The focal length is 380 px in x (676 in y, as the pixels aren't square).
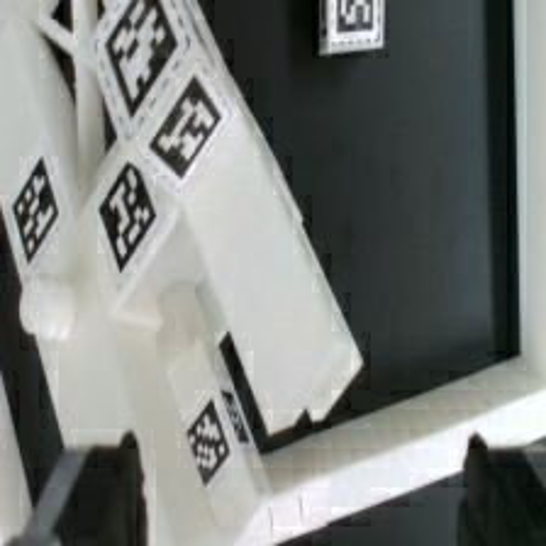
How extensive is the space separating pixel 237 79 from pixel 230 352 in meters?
0.102

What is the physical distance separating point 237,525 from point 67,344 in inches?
3.97

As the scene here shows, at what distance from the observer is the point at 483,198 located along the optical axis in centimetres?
25.9

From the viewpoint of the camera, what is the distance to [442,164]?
10.00 inches

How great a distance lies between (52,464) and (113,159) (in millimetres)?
173

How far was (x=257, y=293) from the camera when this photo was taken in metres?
0.136

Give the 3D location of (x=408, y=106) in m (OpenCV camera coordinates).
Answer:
(0.084, -0.059, 0.247)

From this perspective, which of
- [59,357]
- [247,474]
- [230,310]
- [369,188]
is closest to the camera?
[230,310]

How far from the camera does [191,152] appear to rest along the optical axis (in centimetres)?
13.8

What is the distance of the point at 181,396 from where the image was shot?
0.216 m

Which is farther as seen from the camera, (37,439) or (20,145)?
(37,439)

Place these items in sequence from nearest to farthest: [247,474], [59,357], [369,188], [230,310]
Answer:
[230,310]
[59,357]
[247,474]
[369,188]

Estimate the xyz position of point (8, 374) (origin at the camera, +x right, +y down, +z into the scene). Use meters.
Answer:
(-0.179, 0.040, 0.257)

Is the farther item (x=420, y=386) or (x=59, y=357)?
(x=420, y=386)

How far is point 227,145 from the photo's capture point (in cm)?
14.4

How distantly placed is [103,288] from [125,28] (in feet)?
0.199

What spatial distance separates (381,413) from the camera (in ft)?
0.904

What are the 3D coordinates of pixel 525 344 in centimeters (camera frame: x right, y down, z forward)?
(17.5, 3.0, 27.2)

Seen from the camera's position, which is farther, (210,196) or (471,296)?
(471,296)

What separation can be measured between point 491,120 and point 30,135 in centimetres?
26.4

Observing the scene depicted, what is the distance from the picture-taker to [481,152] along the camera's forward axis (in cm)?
25.4

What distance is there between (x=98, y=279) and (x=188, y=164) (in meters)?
0.049

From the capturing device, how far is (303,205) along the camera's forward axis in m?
0.253
